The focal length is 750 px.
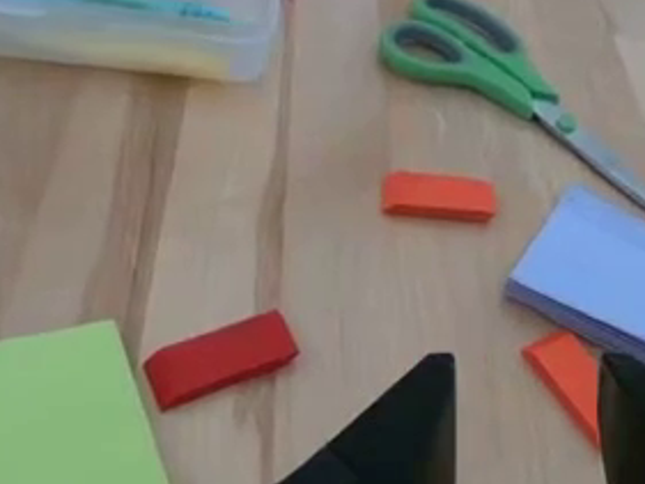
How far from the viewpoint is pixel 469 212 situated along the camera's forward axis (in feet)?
1.042

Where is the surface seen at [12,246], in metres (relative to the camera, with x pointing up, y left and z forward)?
(-0.002, 0.112, 0.298)

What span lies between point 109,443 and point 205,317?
0.058 metres

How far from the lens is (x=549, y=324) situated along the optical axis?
0.946ft

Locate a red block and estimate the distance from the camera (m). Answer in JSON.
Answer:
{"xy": [221, 358], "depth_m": 0.265}

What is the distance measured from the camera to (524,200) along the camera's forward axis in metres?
0.331

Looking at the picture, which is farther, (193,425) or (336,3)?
(336,3)

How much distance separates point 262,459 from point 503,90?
22.1 cm

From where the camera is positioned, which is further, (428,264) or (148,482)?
(428,264)

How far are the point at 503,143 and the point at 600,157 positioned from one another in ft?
0.159

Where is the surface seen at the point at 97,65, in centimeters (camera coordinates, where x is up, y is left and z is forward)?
(8.2, 10.1, 36.7)

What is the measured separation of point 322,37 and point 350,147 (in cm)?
8.4

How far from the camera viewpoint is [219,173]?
33.0cm

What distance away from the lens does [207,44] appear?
0.351 meters

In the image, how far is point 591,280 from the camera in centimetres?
29.5

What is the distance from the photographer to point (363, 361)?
0.273m

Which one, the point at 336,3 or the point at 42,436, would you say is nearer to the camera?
the point at 42,436

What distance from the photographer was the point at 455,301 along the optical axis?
0.960 ft
